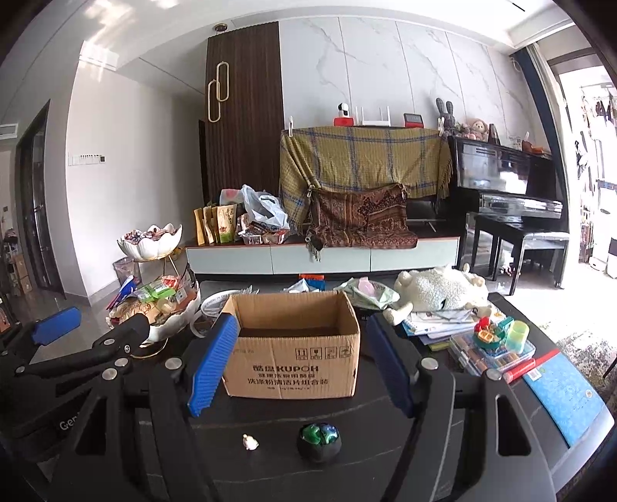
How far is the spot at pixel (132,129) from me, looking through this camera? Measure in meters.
1.96
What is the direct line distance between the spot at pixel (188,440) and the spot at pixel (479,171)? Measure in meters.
2.00
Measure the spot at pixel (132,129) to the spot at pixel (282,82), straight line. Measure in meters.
1.86
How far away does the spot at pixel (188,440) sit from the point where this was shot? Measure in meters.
0.04
